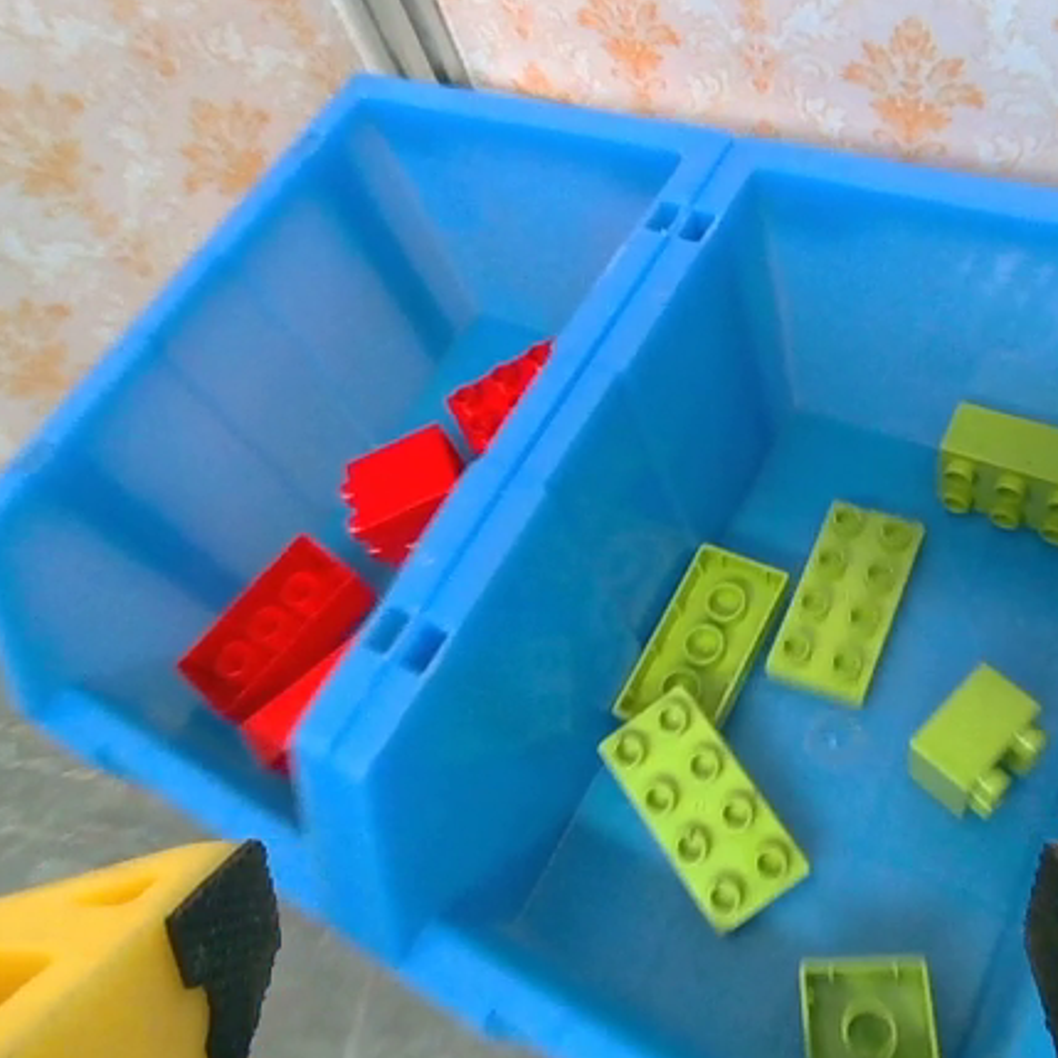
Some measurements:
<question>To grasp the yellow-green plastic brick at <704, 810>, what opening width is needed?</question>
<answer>Approximately 3.3 centimetres.</answer>
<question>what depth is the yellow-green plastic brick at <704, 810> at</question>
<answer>Approximately 27.6 centimetres.</answer>
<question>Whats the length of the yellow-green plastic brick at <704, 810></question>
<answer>Approximately 6.3 centimetres.</answer>
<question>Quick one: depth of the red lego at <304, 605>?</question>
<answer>Approximately 33.6 centimetres.</answer>
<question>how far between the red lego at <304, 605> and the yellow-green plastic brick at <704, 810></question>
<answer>Approximately 15.8 centimetres.</answer>
